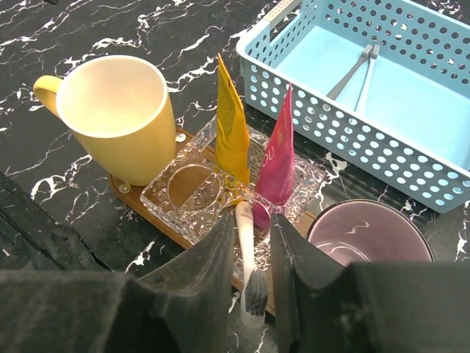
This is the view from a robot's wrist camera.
Input: Between the brown tray seen at (129, 198) and the yellow toothpaste, which sits closer to the tool tip?
Output: the yellow toothpaste
Input: need to line the fingers up with the blue basket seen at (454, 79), which way, left or right?
Output: right
Input: What's the camera's distance to the blue basket?
Output: 424 millimetres
